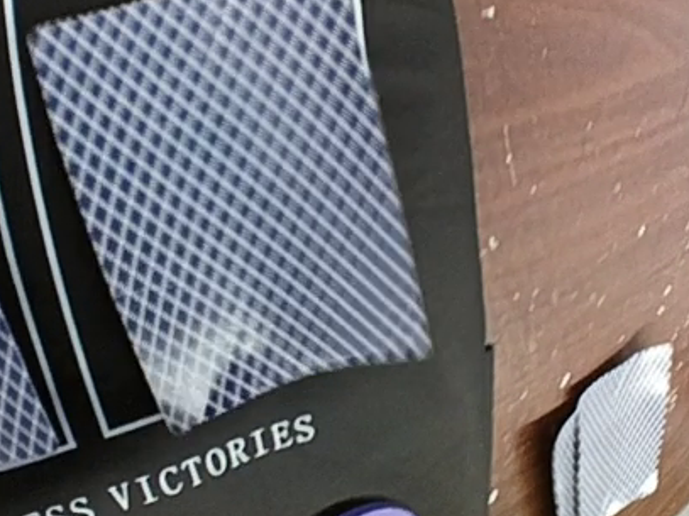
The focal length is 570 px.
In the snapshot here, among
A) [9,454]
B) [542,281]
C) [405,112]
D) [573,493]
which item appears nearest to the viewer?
[9,454]

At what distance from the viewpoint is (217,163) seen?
0.110 meters

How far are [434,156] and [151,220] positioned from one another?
65 millimetres

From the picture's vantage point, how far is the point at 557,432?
0.654 feet

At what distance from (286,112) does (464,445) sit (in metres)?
0.110

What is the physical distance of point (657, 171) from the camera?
217mm

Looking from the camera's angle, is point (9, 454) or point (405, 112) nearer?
point (9, 454)

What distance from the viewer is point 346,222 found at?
0.414 feet

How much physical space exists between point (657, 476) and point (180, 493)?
0.854 ft

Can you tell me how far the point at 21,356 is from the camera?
97mm

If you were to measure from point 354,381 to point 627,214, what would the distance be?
0.138 metres

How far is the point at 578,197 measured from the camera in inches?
7.35

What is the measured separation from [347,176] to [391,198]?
0.012 meters

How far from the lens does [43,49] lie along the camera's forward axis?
0.295 ft

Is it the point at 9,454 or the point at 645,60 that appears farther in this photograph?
the point at 645,60

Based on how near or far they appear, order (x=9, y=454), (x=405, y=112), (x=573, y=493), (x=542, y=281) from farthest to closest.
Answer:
(x=573, y=493) → (x=542, y=281) → (x=405, y=112) → (x=9, y=454)

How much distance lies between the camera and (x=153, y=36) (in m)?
0.100

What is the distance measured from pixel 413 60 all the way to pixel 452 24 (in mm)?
15

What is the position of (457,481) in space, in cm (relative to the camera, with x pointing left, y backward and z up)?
(-3.5, -16.5, -6.9)

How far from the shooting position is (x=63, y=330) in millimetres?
101

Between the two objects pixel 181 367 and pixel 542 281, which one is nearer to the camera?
pixel 181 367

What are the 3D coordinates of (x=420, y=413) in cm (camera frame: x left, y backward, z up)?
(-2.1, -15.1, -4.2)

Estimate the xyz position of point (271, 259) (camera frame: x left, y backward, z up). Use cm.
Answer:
(1.5, -11.9, 0.0)
